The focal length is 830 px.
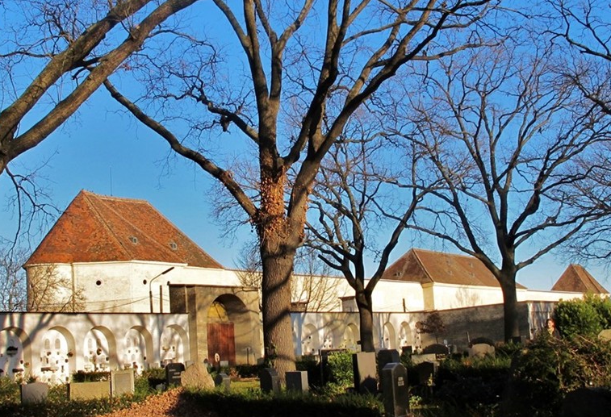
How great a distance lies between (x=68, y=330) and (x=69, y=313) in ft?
1.43

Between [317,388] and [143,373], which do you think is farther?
[143,373]

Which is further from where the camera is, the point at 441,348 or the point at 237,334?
the point at 237,334

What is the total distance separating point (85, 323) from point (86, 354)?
823mm

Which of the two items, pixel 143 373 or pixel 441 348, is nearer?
pixel 143 373

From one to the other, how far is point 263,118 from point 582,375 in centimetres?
821

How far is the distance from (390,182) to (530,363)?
17536mm

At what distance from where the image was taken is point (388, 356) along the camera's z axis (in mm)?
15487

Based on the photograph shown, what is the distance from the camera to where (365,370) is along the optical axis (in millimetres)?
14750

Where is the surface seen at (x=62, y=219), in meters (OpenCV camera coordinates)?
(-12.91, 0.59, 44.17)

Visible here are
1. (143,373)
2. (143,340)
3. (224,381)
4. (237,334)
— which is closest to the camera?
(224,381)

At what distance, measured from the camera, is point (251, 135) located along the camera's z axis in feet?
54.8

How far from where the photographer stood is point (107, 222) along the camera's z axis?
4366cm

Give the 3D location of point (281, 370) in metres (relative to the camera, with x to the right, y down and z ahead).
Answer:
(-0.45, 3.04, 15.64)

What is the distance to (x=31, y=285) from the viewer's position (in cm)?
4096

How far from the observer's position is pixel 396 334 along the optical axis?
39.5 metres

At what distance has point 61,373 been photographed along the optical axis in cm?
2120

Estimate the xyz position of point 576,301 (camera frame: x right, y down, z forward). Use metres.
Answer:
(7.94, 2.71, 24.16)

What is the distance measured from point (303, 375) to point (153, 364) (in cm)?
1058

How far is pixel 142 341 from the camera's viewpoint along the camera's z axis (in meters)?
24.5

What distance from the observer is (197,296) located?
34729 mm

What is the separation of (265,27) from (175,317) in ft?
38.7

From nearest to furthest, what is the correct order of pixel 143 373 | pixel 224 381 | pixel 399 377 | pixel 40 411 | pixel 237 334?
pixel 399 377, pixel 40 411, pixel 224 381, pixel 143 373, pixel 237 334
